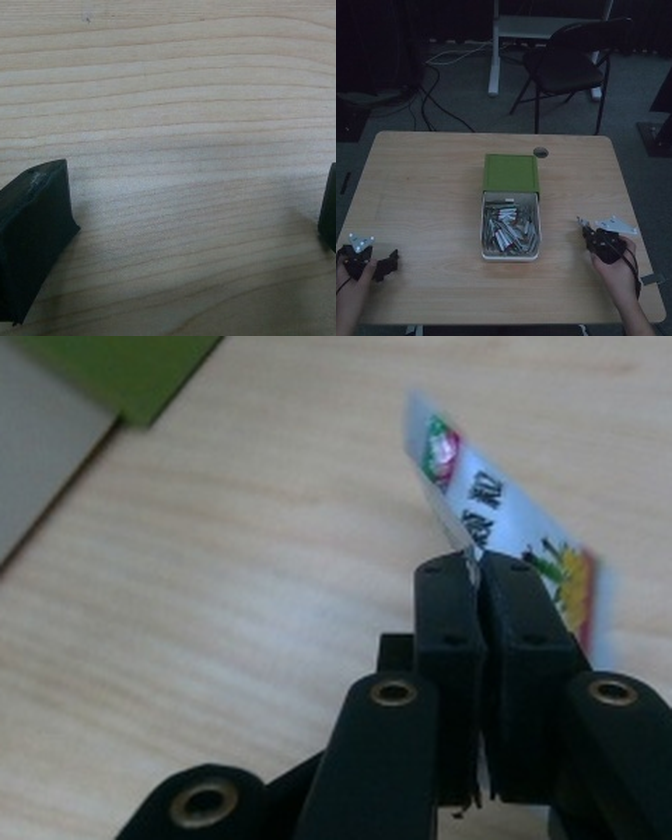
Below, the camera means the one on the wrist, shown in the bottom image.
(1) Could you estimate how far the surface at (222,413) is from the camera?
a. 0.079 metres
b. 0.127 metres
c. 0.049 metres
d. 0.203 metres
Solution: d
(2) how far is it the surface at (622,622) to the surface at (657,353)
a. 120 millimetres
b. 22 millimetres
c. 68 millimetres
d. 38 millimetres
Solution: a
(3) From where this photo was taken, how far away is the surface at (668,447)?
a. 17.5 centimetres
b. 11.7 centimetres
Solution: a
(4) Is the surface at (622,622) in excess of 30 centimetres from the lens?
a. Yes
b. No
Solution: b
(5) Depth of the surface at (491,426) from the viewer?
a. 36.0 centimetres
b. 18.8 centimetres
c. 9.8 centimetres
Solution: b
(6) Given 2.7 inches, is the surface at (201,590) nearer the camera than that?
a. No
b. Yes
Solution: a
